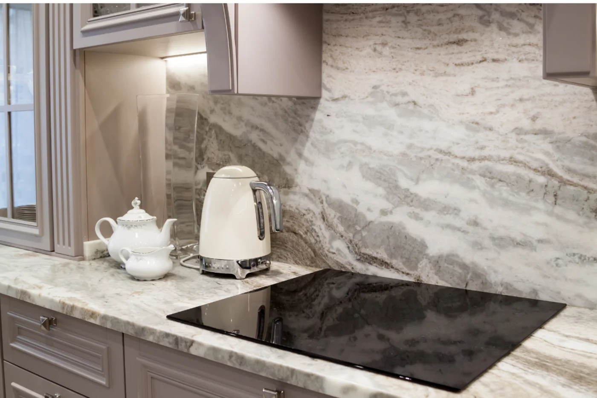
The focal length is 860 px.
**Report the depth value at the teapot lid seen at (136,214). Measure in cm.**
approximately 220.6 centimetres

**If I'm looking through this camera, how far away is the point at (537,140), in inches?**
approximately 73.6 inches

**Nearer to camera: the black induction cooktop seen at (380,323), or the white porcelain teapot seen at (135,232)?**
the black induction cooktop

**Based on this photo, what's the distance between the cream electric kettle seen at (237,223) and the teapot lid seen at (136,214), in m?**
approximately 0.293 metres

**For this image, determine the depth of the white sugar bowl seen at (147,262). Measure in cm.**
approximately 207.6 centimetres

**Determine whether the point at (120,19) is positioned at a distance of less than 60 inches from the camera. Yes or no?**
no

